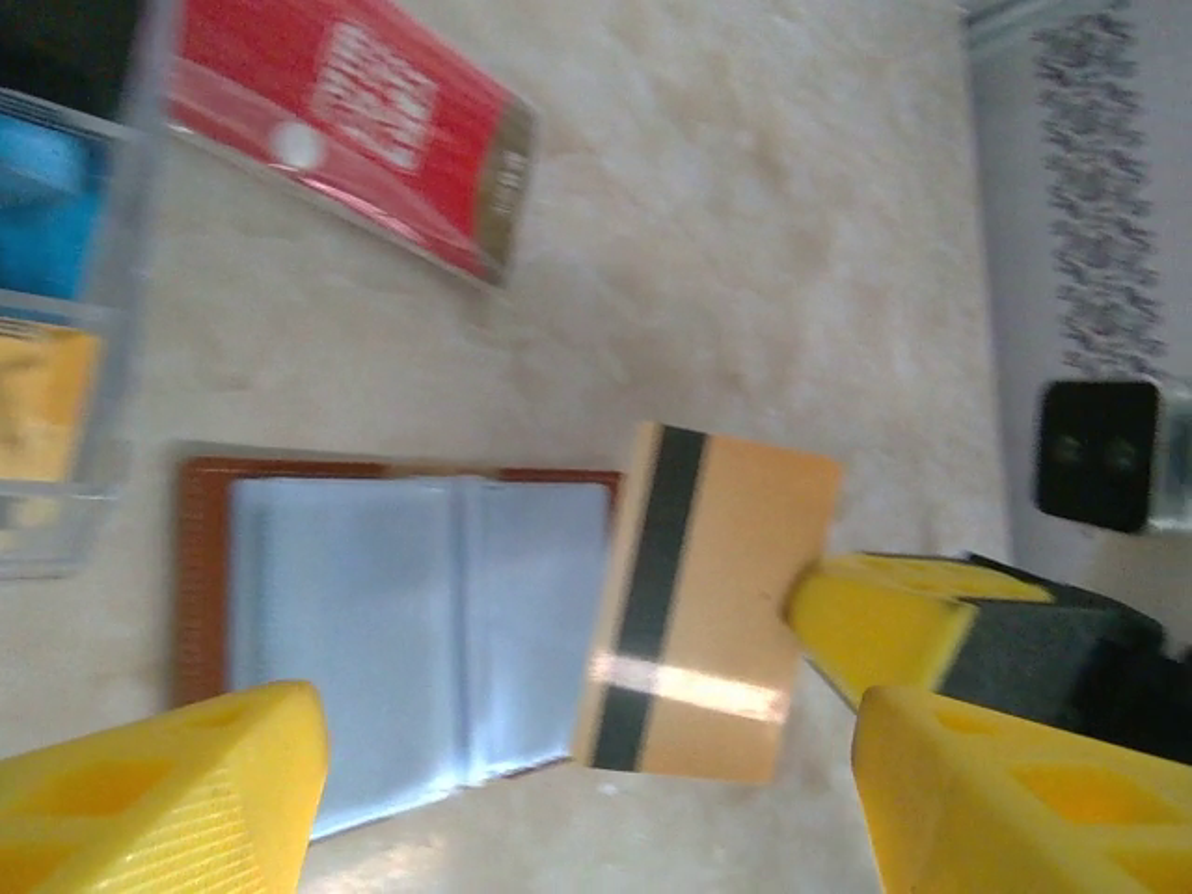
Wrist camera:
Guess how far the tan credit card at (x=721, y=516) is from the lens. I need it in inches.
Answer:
approximately 7 inches
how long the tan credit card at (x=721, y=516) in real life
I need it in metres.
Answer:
approximately 0.08 metres
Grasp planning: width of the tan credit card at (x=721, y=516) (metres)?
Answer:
approximately 0.05 metres
